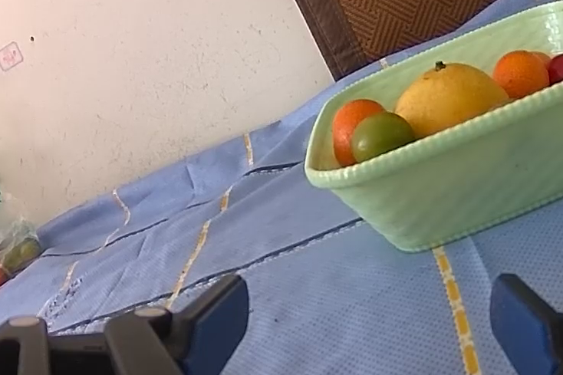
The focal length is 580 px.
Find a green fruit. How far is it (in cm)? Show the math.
Location: (381, 133)
Edges: (350, 145), (407, 122)
Apparent size = √((407 - 350)² + (145 - 122)²) = 61 px
Real size ≈ 2.7 cm
Distance from the camera = focal length × real size / apparent size = 580 × 2.7 / 61 = 25.7 cm
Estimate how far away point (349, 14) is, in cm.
50.3
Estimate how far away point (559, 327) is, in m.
0.09
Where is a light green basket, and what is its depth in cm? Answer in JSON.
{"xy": [484, 172], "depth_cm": 22.2}
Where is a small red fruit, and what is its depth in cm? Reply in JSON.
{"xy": [561, 60], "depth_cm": 30.2}
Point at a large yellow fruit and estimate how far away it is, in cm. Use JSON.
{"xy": [454, 92], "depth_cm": 25.8}
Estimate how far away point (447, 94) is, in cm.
25.8
